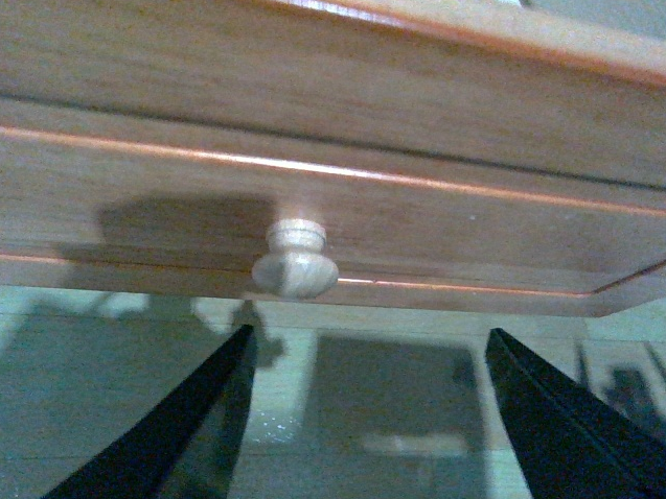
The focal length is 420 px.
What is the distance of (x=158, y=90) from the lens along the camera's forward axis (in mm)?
70

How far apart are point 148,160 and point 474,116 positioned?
0.211 ft

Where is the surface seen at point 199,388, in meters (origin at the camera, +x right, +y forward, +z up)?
(-0.024, 0.075, -0.025)

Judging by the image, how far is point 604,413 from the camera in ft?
0.230

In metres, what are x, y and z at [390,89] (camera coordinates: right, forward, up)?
(0.010, 0.071, 0.027)

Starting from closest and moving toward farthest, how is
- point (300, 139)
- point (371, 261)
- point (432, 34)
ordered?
point (432, 34)
point (300, 139)
point (371, 261)

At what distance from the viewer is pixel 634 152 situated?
8.7cm

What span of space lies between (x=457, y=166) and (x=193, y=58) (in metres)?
0.056

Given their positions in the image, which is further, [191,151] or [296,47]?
[191,151]

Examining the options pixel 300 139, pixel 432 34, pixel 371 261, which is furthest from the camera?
pixel 371 261

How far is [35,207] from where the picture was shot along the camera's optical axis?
0.101m

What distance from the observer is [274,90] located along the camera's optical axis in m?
0.071

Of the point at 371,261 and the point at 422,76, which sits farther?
the point at 371,261

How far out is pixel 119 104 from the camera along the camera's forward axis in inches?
2.88

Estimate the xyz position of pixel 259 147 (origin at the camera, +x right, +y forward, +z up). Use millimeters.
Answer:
(-15, 84, 20)

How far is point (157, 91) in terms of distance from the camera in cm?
7.1

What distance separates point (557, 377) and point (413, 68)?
0.063m

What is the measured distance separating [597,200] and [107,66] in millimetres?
112

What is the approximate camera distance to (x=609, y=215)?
0.366 feet

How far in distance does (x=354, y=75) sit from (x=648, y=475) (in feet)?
0.242

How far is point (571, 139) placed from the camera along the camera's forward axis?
0.082m

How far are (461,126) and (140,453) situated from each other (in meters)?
0.077
